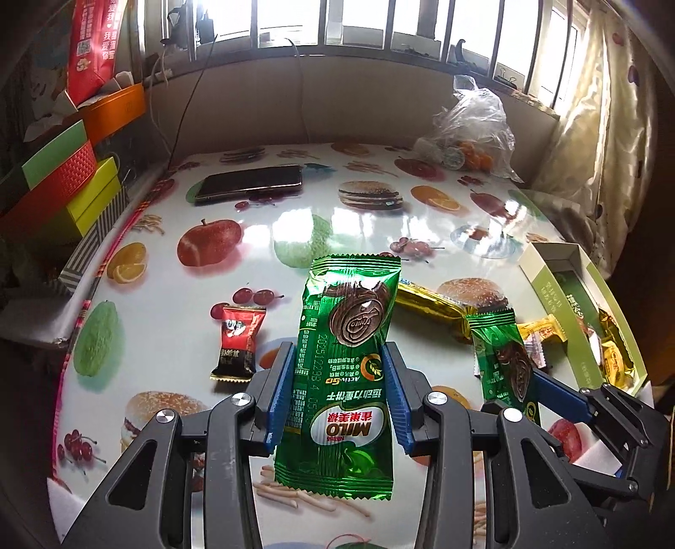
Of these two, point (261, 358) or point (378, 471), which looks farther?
point (261, 358)

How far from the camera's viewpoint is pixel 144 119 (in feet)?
1.17

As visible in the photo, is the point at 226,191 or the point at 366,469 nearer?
the point at 366,469

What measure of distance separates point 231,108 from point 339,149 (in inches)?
9.85

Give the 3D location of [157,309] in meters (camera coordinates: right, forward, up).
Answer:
(-0.177, 0.212, -0.026)

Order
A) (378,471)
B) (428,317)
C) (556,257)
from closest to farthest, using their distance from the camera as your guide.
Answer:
1. (378,471)
2. (428,317)
3. (556,257)

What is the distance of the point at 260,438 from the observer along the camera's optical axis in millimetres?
66

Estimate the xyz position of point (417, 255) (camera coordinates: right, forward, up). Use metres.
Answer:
(0.091, 0.278, 0.031)

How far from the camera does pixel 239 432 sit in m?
0.07

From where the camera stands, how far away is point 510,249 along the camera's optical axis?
300 millimetres

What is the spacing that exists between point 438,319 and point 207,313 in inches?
8.25

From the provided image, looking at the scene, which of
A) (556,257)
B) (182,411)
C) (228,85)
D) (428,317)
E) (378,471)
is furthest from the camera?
(228,85)

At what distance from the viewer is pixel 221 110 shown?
1.361 feet

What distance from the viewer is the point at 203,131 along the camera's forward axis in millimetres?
433

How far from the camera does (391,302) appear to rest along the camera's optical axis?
12.6cm

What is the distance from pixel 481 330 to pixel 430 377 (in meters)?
0.08

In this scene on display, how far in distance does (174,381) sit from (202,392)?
2.8 cm

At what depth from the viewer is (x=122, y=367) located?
16.9cm

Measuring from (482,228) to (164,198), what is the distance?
0.49m

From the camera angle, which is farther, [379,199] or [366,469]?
[379,199]

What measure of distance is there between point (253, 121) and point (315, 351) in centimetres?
53.2

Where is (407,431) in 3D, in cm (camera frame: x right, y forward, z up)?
(2.2, 6.8, -4.5)

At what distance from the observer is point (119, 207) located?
324 mm
